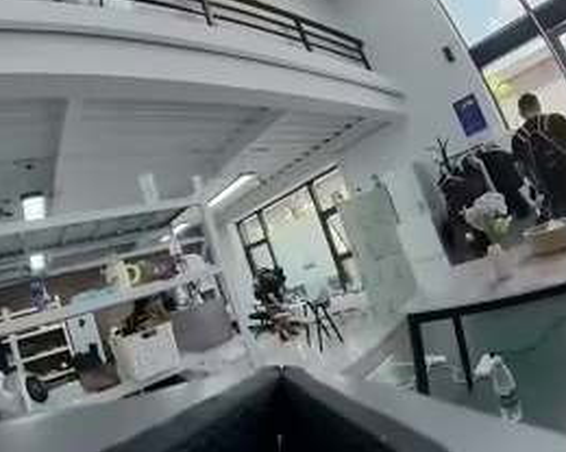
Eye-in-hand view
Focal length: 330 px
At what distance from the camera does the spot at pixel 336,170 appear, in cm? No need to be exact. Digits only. 541
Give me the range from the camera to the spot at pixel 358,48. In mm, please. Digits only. 4352
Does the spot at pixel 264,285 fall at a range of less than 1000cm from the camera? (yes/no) yes
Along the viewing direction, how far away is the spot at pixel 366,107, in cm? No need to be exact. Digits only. 349
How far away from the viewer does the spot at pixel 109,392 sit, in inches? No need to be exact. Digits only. 52
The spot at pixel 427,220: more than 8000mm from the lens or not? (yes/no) no
